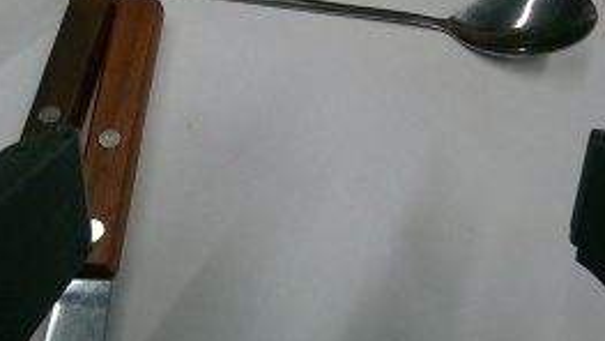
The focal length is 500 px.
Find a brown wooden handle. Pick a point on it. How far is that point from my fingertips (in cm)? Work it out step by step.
Where the fingertips would meet: at (327, 146), depth ≈ 11.4 cm
Brown wooden handle: at (113, 130), depth ≈ 14.2 cm
Ahead = object depth − fingertip depth = 14.2 − 11.4 = 2.8 cm
Right of the fingertips ≈ -5.8 cm
Down from the fingertips ≈ -0.3 cm
Distance = √(ahead² + right² + down²) = √(2.8² + (-5.8)² + (-0.3)²) = 6.4 cm
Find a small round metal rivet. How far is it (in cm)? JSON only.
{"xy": [49, 114], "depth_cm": 14.3}
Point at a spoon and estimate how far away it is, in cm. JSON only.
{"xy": [527, 21], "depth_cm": 18.7}
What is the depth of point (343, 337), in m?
0.124
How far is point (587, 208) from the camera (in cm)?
7.9
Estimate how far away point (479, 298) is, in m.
0.134
